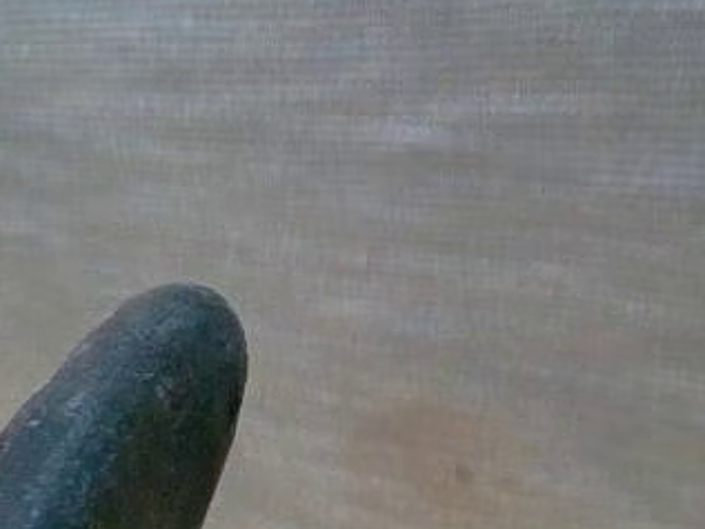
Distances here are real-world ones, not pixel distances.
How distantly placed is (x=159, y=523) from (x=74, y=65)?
10.7 cm

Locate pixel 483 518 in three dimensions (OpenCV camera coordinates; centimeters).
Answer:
(2.5, 4.8, 16.8)

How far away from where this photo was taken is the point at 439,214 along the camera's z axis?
5.52 inches

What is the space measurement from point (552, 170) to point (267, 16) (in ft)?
0.161

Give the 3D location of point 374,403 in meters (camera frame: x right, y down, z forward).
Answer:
(0.004, 0.026, 0.166)

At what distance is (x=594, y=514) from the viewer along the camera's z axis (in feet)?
0.508

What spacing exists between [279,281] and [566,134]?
6.1 cm

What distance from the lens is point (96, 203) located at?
17.3cm

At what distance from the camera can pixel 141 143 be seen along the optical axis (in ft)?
0.531

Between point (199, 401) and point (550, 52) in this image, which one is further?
point (550, 52)

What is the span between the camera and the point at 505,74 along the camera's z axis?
4.89 inches

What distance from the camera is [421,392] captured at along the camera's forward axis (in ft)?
0.523

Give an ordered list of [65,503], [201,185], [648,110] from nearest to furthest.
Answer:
[65,503] < [648,110] < [201,185]

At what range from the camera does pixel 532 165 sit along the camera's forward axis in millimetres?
129

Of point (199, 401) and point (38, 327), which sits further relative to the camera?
point (38, 327)

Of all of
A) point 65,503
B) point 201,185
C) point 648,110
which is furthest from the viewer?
point 201,185

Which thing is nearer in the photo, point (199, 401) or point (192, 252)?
point (199, 401)

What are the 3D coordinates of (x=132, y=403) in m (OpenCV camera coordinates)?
(-0.018, 0.011, 0.076)

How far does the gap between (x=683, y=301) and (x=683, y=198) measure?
0.053ft

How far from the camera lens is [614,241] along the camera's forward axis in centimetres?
12.8

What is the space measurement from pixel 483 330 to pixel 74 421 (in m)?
0.087

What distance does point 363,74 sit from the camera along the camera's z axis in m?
0.135
